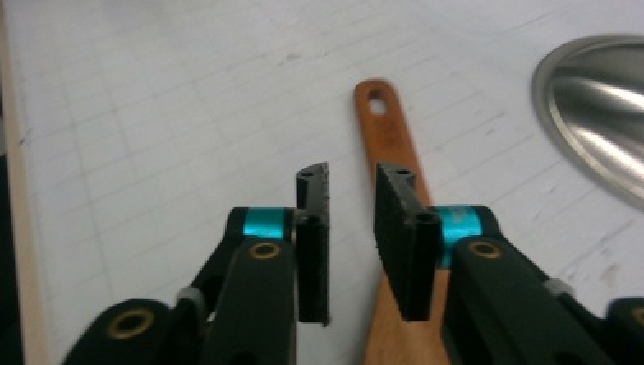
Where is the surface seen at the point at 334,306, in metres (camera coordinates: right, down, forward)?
(0.005, 0.050, 0.144)

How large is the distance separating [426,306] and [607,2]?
1.036 ft

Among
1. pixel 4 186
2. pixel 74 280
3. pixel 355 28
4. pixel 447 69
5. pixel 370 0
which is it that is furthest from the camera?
pixel 4 186

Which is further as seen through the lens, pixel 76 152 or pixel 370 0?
pixel 370 0

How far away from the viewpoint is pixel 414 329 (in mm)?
123

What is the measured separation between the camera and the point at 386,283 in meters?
0.144

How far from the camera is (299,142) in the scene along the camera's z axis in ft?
0.628

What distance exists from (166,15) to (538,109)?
0.849ft

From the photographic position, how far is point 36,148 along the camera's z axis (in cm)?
19.1

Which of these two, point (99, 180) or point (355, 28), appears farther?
point (355, 28)

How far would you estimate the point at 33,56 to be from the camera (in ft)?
0.775

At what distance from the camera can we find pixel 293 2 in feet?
0.885

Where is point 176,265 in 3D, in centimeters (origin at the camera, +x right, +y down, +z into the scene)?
(-6.3, 3.6, 15.3)

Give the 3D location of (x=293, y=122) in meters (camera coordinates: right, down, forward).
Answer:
(-0.016, -0.034, 0.200)

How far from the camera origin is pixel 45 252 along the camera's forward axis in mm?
157

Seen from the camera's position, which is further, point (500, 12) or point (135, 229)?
point (500, 12)

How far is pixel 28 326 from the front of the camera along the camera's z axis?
0.140 m

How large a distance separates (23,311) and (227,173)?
0.332 ft

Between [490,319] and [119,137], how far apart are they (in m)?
0.203

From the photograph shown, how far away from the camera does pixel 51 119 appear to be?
8.00 inches

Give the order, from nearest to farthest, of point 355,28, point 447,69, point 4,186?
point 447,69 < point 355,28 < point 4,186

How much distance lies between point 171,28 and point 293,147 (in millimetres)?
144
